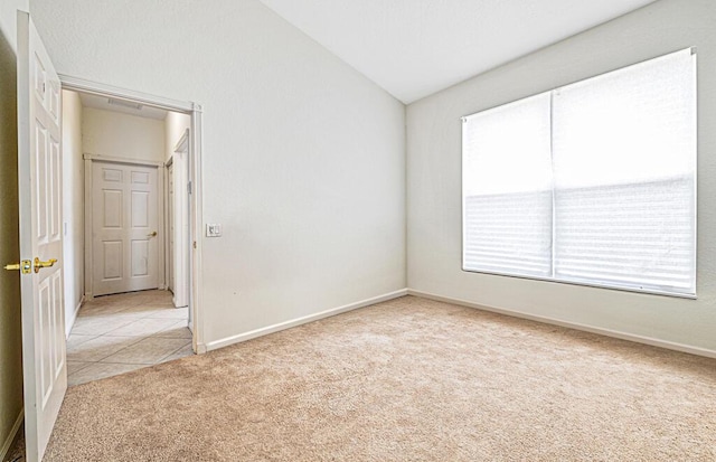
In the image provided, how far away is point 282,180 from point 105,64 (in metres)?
1.64

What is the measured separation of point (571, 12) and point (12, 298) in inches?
180

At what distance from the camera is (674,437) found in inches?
66.9

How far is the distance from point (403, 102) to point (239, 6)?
2543mm

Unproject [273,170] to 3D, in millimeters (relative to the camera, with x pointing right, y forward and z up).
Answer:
(-864, 3398, 618)

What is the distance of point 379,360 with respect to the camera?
271cm

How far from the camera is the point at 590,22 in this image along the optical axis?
309 centimetres

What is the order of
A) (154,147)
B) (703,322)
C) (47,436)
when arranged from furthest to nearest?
(154,147) → (703,322) → (47,436)

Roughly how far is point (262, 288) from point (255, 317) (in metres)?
0.29

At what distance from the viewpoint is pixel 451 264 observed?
4.48 metres

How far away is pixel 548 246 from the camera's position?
3549 mm

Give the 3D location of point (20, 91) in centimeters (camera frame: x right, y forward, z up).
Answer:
(-148, 145, 61)

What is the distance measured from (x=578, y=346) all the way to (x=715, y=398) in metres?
0.91

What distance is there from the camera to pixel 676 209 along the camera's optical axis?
274 centimetres

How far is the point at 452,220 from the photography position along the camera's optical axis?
4449 mm

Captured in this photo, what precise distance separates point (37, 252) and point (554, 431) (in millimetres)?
2735

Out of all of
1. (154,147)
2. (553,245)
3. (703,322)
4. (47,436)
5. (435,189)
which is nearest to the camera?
(47,436)

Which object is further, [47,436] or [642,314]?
[642,314]

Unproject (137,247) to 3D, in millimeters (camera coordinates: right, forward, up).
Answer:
(-3705, 5570, -281)

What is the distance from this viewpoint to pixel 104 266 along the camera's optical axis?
524 centimetres

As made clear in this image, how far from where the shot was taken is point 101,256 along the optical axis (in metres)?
5.21

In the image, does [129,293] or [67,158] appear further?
[129,293]
